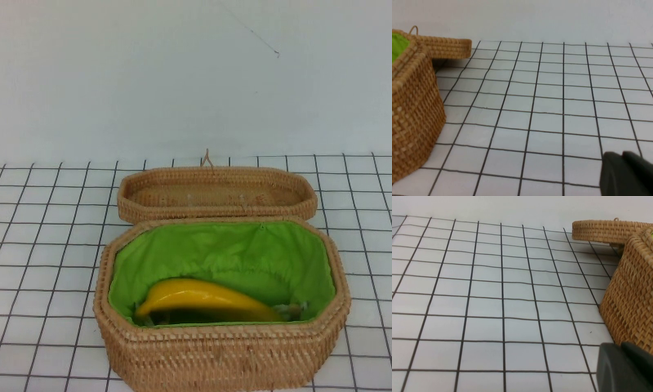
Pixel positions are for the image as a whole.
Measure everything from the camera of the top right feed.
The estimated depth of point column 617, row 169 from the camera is 3.8 in.
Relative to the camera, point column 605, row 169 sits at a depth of 4.3 in.
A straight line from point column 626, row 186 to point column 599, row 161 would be 8.4 in long.
